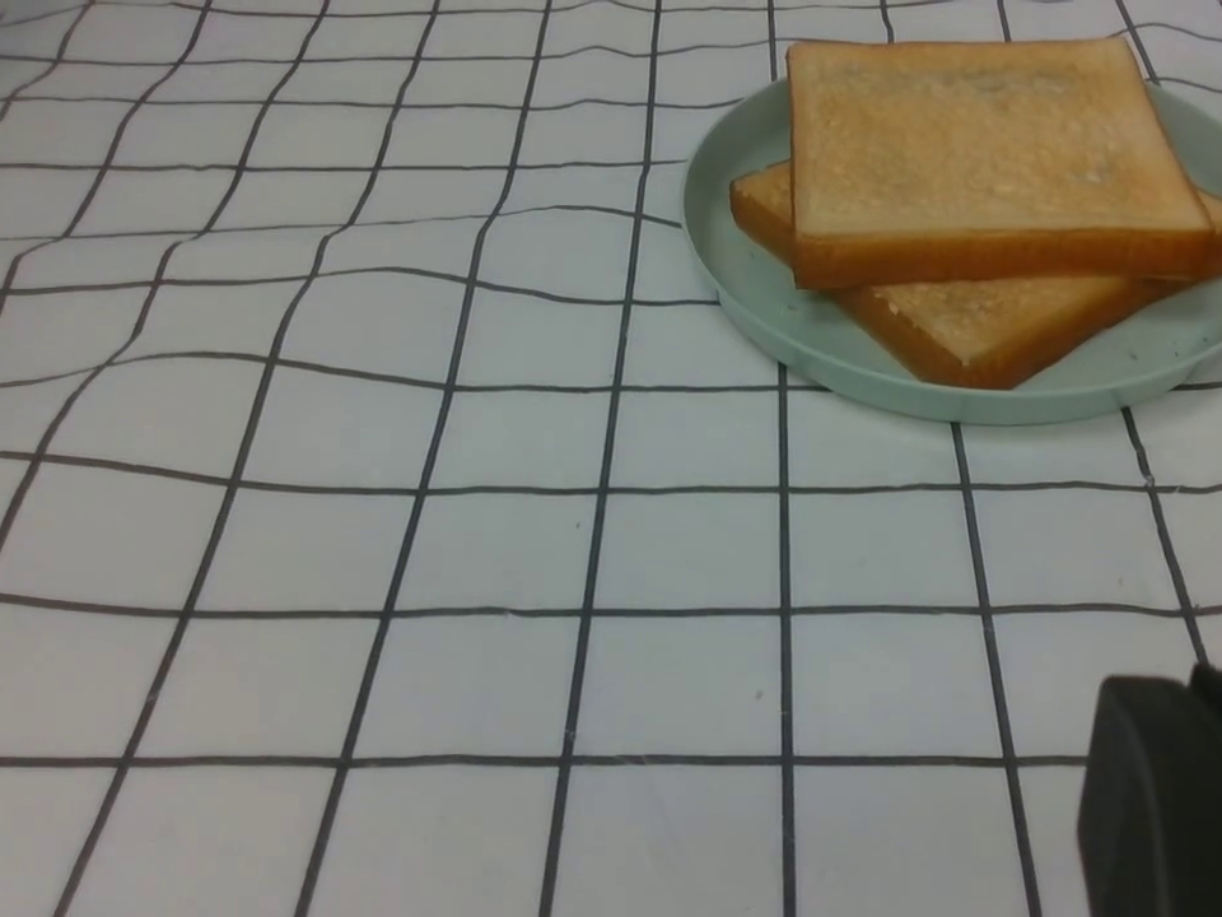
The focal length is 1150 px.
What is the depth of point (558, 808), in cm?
24.4
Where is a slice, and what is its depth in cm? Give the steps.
Location: (989, 170)
Opposite edges: (792, 166), (1177, 158)
Size in pixels = √((1177 − 792)² + (166 − 158)²) = 385 px
Physical size ≈ 11.4 cm
Depth = focal length × physical size ÷ size in pixels = 1150 × 11.4 ÷ 385 = 34.1 cm
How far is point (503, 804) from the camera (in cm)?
24.4
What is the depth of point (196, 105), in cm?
43.0
